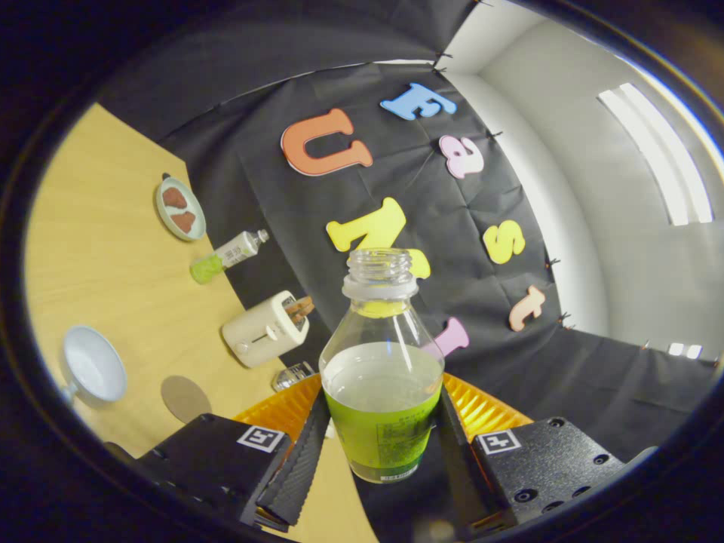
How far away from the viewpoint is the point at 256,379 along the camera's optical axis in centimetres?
49.5

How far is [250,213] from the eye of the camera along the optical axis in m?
0.693

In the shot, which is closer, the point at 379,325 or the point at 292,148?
the point at 379,325

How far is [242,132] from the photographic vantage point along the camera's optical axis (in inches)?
25.34

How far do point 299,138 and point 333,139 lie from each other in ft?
0.399

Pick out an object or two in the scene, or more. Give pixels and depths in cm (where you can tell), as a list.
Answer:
- cream toaster [264, 329]: 45.7 cm
- light wooden table [108, 249]
- round grey coaster [185, 397]
- green label [383, 434]: 8.3 cm
- pale blue cup [93, 367]
- orange ribbed dish [486, 412]: 7.4 cm

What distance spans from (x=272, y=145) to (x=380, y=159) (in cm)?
39.0

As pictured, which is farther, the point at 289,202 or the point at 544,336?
the point at 544,336

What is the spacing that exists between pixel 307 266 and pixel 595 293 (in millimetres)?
1645

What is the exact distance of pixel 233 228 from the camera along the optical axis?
684mm

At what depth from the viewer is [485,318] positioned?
0.899 meters

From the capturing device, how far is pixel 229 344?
0.456 meters

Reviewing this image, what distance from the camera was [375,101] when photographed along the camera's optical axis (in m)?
0.752

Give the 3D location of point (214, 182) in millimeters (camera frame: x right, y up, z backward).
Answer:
(-503, 338, -648)

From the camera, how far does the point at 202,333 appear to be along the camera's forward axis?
42.0cm

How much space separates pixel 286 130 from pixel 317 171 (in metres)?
0.234

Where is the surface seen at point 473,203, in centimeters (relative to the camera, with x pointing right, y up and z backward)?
(43.0, 31.0, -84.2)

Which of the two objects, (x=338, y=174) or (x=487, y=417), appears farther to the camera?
(x=338, y=174)
